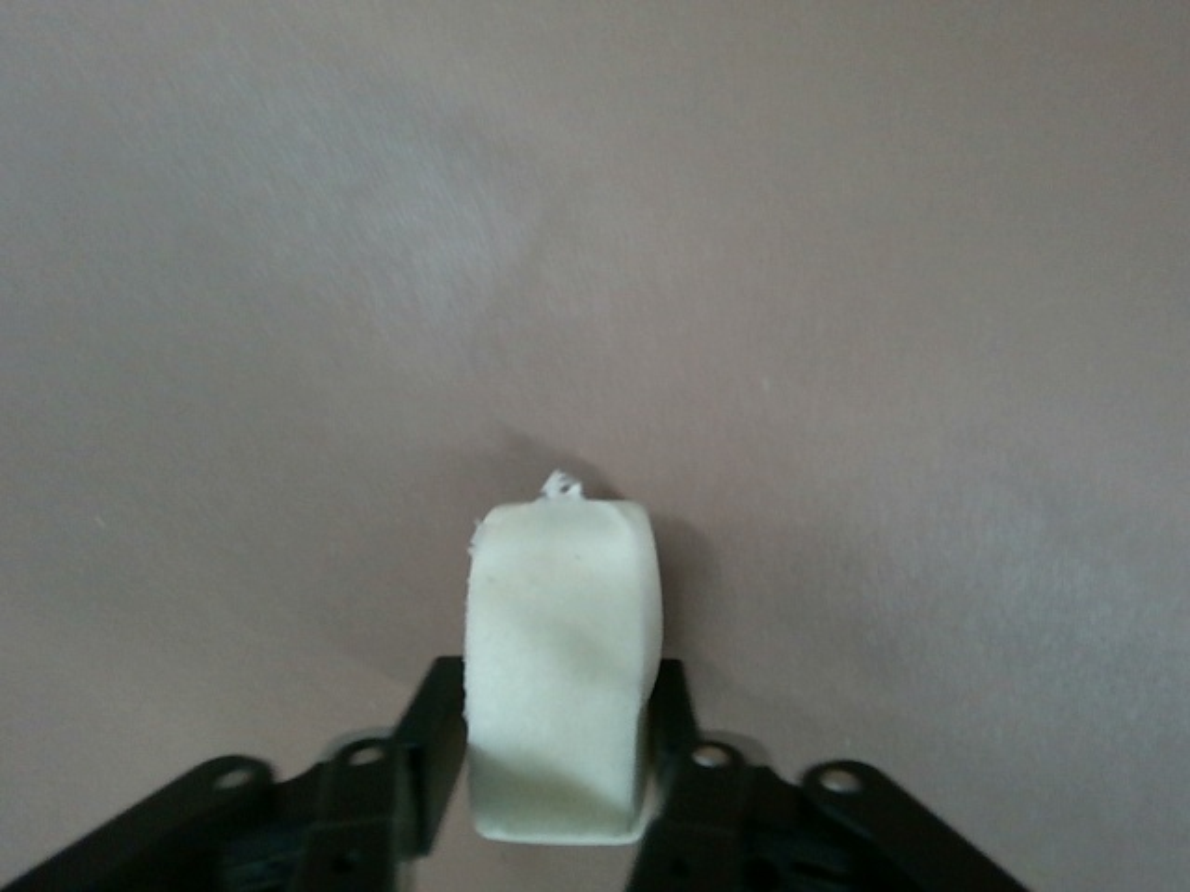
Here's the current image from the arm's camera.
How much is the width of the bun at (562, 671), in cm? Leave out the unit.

3.7

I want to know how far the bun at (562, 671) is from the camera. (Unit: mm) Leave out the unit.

133

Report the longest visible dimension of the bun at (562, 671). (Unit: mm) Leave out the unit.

74

